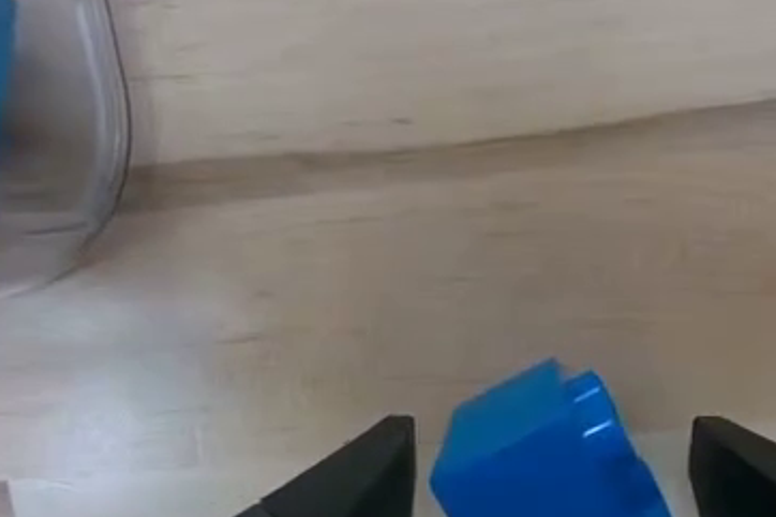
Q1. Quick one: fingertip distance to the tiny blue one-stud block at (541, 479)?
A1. 0.9 in away.

